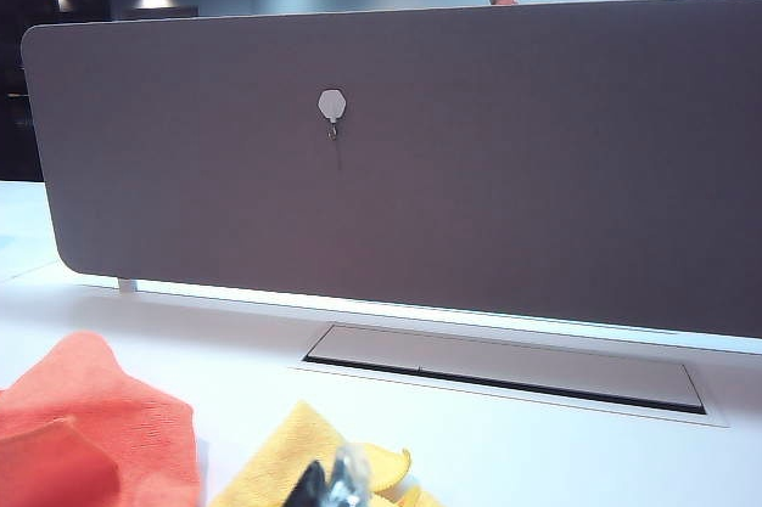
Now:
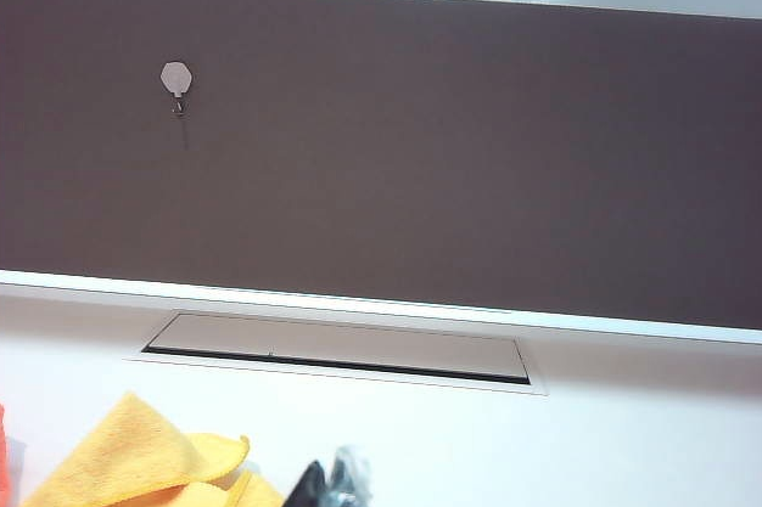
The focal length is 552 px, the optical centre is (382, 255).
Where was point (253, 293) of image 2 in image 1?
[397, 307]
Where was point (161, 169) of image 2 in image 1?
[317, 190]
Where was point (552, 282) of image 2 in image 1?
[728, 301]
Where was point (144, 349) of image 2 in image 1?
[304, 358]
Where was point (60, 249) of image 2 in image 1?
[230, 265]
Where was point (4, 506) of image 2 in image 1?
[196, 500]
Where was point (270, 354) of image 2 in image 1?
[420, 368]
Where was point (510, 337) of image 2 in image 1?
[677, 360]
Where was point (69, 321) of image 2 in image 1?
[239, 330]
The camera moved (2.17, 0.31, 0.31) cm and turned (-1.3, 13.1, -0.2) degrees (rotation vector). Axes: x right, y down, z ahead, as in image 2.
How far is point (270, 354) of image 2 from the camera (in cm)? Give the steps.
In image 1: (420, 368)
Lens distortion: small
Without the rotation = (420, 368) rotated by (1.3, -13.1, 0.2) degrees = (293, 356)
Shift in x = 293 - 270 = 23 px
Pixels from centre = 293 - 382 = -89 px
Depth = (focal length * move right - pixels from centre * move ahead) / shift = (552 * 2.17 - (-89) * 0.31) / 23 = (1197.84 - (-27.59)) / 23 = 1225.43 / 23 = 53.3 cm
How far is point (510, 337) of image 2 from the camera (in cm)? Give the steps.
In image 1: (677, 360)
Lens distortion: small
Without the rotation = (677, 360) rotated by (1.3, -13.1, 0.2) degrees = (529, 339)
Shift in x = 529 - 510 = 19 px
Pixels from centre = 529 - 382 = 147 px
Depth = (focal length * move right - pixels from centre * move ahead) / shift = (552 * 2.17 - 147 * 0.31) / 19 = (1197.84 - 45.57) / 19 = 1152.27 / 19 = 60.6 cm
